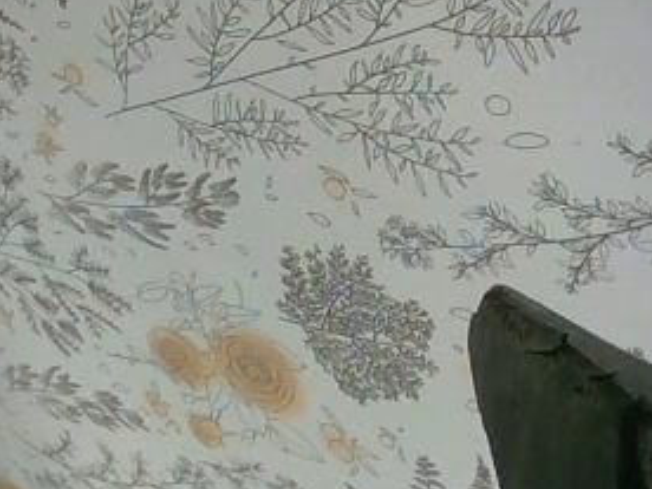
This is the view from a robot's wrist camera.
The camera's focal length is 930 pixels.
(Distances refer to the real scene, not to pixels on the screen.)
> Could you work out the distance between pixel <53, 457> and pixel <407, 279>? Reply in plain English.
Just about 295 mm.
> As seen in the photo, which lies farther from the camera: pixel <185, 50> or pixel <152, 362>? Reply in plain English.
Pixel <152, 362> is more distant.
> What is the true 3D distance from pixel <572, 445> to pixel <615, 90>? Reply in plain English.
About 124 mm, straight-line.
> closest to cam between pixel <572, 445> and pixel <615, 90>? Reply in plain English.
Closer: pixel <572, 445>
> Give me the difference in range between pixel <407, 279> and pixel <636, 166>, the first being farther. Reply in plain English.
By about 59 mm.
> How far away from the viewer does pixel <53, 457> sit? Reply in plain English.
Somewhere near 497 mm.
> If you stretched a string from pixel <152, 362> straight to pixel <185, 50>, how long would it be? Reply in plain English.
Close to 156 mm.
